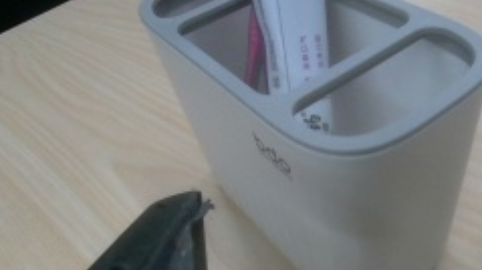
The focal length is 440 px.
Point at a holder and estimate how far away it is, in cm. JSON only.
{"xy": [323, 150], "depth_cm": 12.5}
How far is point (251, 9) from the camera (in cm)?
20.3
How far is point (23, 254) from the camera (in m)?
0.254
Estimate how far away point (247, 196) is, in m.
0.221
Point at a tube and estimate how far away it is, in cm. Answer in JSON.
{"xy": [289, 9], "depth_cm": 18.1}
